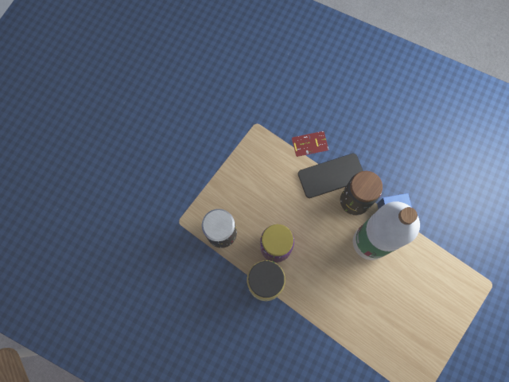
**camera distance: pixel <344, 148> less than the bottle at pixel <386, 231>?**
No.

**Checking: how far is the can at pixel <219, 228> from my camera right now in millimetres? Leave out the unit.**
1070

**When you look at this picture and think about how far things are from the camera, which would you say is nearer, the jar at pixel <266, 280> or pixel <139, 181>?**
jar at pixel <266, 280>

**How far does pixel <221, 217> lie from the point of view of this shot in millimetres? Leave out the unit.**
1076

**Measure the jar at pixel <266, 280> to the can at pixel <219, 228>, straight line. Measure in millimetres. Leave out the unit.**
154

**How far off is pixel <371, 253> from whoever took this picture in millimetres? Leave out the unit.**
1074

